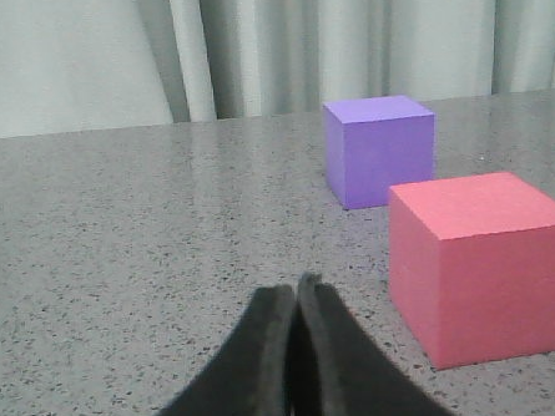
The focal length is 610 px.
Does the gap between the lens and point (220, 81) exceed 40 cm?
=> Yes
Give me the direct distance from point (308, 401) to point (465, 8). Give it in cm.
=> 61.6 cm
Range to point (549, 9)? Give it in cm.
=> 64.3 cm
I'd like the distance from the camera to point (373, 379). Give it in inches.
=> 3.3 in
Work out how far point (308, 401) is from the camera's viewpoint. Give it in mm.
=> 96 mm
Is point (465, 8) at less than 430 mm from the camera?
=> No
